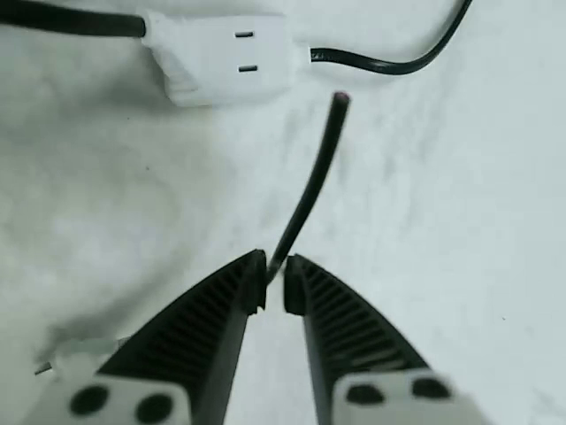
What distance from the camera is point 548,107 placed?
191 millimetres

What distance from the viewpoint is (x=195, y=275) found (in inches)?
6.84

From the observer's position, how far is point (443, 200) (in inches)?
7.40

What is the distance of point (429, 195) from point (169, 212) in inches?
4.63

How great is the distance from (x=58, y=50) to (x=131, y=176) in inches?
2.15

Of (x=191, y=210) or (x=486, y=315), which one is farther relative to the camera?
(x=486, y=315)

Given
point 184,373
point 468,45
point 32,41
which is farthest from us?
point 468,45

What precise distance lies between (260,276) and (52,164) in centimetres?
9.9

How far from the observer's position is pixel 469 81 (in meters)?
0.183

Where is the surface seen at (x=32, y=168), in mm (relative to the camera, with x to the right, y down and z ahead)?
(-103, -18, 159)

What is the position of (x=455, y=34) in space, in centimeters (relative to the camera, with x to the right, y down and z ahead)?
(7.4, -8.0, 18.0)

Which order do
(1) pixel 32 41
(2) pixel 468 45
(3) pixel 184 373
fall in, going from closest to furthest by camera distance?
(3) pixel 184 373 → (1) pixel 32 41 → (2) pixel 468 45

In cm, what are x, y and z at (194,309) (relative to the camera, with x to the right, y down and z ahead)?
(-2.5, 2.5, 10.4)

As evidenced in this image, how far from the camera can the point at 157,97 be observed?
0.163 metres

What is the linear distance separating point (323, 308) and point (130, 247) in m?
0.098

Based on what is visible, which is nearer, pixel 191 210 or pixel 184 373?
pixel 184 373

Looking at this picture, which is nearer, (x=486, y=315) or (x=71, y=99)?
(x=71, y=99)

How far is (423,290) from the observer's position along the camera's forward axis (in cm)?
19.2

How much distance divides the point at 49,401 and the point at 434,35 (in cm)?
18.8

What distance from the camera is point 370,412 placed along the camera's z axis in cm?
7.2

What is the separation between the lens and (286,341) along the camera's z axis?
7.22 inches

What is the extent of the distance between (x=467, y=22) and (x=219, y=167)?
0.422 feet

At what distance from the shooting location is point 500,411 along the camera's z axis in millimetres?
207
